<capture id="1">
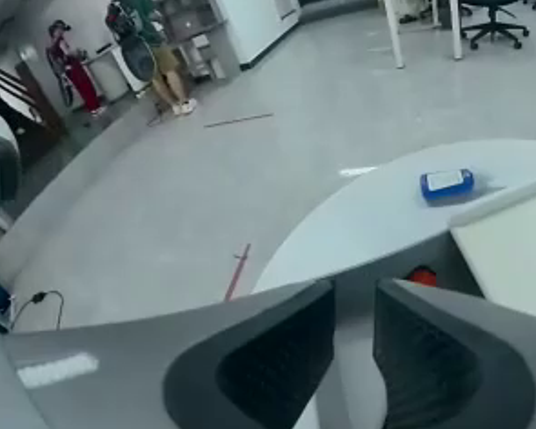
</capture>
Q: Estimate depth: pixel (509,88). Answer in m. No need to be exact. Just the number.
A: 1.1
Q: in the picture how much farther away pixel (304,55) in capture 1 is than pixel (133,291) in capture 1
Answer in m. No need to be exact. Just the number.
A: 1.4
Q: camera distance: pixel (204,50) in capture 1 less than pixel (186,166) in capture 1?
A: No
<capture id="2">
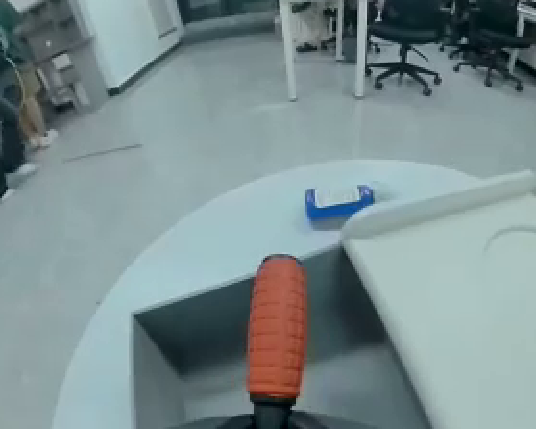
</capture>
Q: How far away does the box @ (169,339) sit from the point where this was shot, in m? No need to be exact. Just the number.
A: 0.2
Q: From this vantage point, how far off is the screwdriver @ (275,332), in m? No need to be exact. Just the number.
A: 0.1
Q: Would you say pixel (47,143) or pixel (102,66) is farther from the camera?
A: pixel (102,66)
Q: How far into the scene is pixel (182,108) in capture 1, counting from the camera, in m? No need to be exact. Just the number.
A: 3.0
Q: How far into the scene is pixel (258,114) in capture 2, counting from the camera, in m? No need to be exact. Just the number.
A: 2.0
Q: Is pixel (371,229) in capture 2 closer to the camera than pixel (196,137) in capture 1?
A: Yes
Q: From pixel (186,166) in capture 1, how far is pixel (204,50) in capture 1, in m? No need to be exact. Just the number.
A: 1.8
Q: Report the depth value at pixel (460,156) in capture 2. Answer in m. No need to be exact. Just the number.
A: 1.5
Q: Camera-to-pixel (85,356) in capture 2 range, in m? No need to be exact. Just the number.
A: 0.2
